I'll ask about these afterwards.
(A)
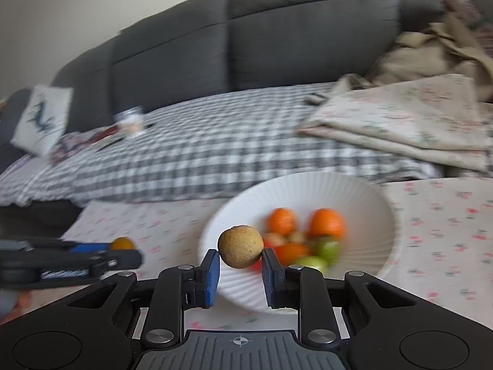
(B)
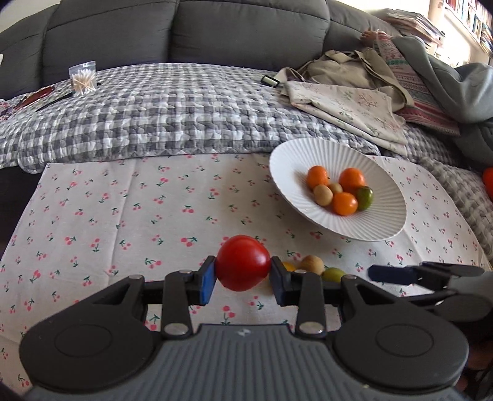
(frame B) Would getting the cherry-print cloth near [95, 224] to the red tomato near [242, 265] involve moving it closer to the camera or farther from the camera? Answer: Closer
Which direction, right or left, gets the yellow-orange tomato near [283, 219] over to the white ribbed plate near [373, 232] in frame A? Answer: Right
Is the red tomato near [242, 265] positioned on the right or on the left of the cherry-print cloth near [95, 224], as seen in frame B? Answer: Right
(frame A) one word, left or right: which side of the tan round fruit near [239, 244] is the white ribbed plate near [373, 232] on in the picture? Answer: Right
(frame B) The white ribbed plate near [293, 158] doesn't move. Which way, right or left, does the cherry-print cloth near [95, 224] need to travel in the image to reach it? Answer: Right
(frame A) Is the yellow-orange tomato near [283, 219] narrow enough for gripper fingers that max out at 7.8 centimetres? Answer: Yes
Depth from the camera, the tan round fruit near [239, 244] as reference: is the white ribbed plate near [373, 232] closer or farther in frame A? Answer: Farther
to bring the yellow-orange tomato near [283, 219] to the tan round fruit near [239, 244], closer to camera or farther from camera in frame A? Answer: Closer
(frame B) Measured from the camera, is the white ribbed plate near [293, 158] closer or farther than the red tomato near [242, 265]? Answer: Farther
